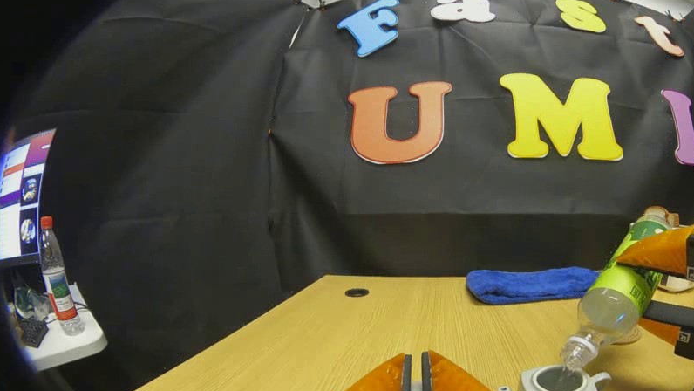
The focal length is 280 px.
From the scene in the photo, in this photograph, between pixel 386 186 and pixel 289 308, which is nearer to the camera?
pixel 289 308

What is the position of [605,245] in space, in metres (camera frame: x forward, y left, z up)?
(0.465, -0.641, -0.115)

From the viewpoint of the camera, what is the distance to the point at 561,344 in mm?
224

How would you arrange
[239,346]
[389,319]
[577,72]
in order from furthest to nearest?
1. [577,72]
2. [389,319]
3. [239,346]

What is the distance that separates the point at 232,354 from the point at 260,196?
601 millimetres

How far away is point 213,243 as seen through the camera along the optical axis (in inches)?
27.69

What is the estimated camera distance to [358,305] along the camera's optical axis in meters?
0.490

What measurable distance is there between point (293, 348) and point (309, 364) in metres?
0.050

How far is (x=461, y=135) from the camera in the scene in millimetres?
668

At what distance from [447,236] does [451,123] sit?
34.3 cm

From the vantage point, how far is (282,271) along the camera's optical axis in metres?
0.830

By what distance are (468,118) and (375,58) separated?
0.409 m

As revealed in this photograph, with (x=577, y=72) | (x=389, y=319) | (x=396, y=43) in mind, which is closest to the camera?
(x=389, y=319)

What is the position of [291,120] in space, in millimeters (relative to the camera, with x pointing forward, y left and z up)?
(882, 191, 283)

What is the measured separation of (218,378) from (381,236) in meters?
0.557

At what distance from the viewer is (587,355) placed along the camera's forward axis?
103 millimetres

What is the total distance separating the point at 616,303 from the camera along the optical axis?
10.5 centimetres

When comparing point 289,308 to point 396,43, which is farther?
point 396,43

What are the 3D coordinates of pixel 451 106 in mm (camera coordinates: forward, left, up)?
(695, -267, 290)

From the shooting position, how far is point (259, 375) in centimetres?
24.3

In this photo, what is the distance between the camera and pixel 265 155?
0.873m

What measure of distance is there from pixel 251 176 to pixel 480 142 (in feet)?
2.158

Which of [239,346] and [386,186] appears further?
[386,186]
